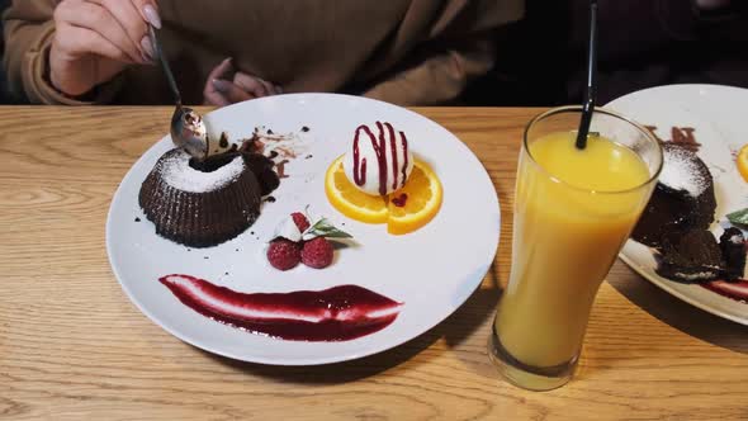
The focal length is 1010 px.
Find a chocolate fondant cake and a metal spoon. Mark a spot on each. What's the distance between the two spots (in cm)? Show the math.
Chocolate fondant cake: at (206, 195), depth ~ 70.9 cm
Metal spoon: at (183, 116), depth ~ 76.7 cm
Difference across the image ~ 6.7 cm
Depth difference = 76.7 - 70.9 = 5.8 cm
Straight-line distance = sqrt(difference across the image**2 + depth difference**2) = sqrt(6.7**2 + 5.8**2) = 8.9 cm
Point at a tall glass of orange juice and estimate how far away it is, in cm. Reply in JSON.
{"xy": [567, 236], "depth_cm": 56.6}
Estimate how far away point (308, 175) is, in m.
0.771
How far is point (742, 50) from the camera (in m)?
0.984
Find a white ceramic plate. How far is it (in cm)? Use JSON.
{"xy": [365, 265], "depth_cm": 69.9}
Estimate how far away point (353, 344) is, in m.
0.634
